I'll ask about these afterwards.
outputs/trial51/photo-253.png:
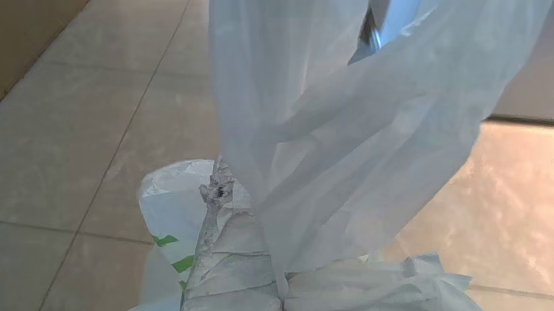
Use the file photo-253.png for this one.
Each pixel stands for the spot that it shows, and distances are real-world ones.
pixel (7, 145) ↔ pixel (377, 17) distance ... 116 cm
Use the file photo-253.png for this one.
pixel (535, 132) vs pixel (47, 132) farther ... Pixel (535, 132)
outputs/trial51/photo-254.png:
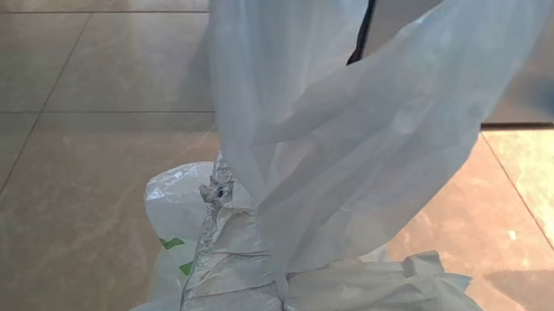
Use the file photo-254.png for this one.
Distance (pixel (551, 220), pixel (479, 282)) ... 27 cm
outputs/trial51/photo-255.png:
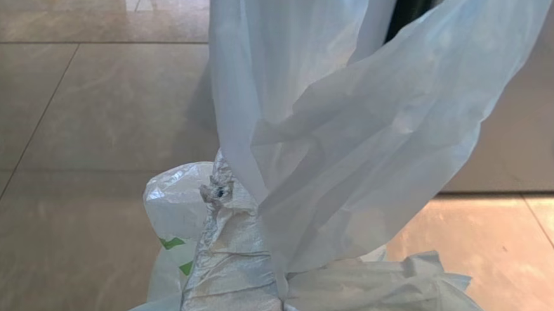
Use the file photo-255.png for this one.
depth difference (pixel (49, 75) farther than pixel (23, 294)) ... 50 cm
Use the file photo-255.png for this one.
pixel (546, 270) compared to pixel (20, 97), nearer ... Pixel (546, 270)
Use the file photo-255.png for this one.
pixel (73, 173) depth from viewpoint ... 95 cm
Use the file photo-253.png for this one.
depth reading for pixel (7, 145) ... 99 cm
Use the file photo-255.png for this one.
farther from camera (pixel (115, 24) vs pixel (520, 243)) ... Pixel (115, 24)
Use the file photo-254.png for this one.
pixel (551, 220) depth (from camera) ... 98 cm
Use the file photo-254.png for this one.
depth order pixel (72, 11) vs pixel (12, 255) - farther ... Pixel (72, 11)
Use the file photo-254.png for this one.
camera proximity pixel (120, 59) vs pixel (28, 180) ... Pixel (28, 180)
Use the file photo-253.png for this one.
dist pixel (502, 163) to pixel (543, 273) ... 31 cm
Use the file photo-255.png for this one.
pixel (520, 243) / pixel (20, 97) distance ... 133 cm
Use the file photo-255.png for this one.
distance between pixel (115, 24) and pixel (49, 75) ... 37 cm
